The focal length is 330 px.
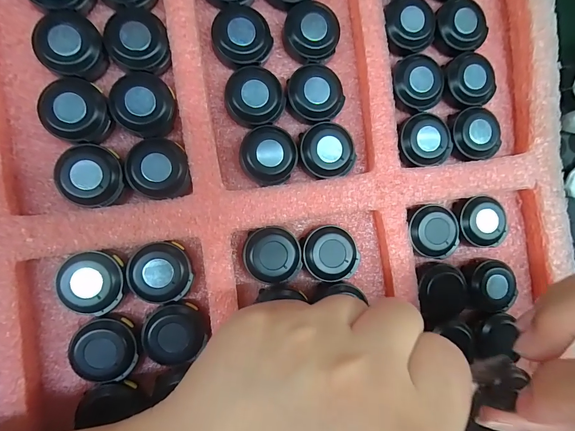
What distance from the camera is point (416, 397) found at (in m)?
0.095

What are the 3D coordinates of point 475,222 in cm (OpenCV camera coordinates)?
(10.5, 0.4, 18.7)

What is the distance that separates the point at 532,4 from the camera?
0.187 m

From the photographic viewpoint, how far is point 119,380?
0.507ft

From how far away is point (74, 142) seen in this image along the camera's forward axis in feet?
0.501

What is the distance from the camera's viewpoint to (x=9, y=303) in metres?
0.145

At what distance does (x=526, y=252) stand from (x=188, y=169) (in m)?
0.203

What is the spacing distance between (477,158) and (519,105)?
0.151 feet

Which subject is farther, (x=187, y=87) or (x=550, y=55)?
(x=550, y=55)

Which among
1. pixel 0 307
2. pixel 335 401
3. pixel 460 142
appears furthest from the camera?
pixel 460 142

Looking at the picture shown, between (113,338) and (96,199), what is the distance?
0.213ft

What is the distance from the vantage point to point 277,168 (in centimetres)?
16.8

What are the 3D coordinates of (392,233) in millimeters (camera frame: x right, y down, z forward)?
(56, 9, 179)

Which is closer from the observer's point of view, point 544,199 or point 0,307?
point 0,307

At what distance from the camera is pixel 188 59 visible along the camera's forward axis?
15.9 centimetres

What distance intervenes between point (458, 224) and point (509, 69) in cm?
10.2

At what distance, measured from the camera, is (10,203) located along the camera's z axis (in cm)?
14.7

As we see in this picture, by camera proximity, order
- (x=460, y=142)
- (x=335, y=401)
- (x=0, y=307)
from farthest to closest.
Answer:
(x=460, y=142)
(x=0, y=307)
(x=335, y=401)

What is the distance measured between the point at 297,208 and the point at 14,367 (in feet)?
0.483

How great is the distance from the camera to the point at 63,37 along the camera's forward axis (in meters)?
0.148

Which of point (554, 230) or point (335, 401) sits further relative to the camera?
point (554, 230)

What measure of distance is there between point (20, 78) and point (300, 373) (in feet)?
0.597

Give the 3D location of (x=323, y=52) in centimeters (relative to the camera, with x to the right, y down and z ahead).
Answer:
(1.9, -8.6, 17.4)
